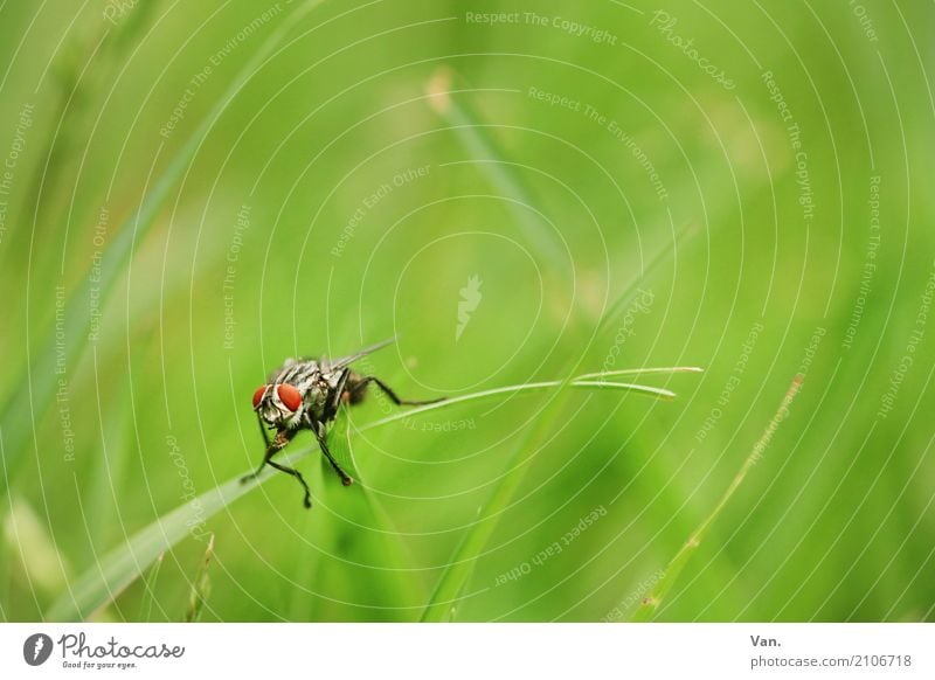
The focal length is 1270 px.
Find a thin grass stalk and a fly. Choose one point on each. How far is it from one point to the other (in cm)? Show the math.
Thin grass stalk: pixel (710, 520), depth ≈ 8.0 cm
Fly: pixel (313, 406), depth ≈ 7.7 cm
Difference in the image plane ≈ 2.6 cm
Depth difference = 8.0 - 7.7 = 0.3 cm
Distance = sqrt(difference in the image plane^2 + depth difference^2) = sqrt(2.6^2 + 0.3^2) = 2.6 cm
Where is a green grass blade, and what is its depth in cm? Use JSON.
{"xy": [215, 502], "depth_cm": 7.8}
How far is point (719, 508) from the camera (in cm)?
8.1
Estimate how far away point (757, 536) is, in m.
0.08
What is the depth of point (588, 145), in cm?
9.3
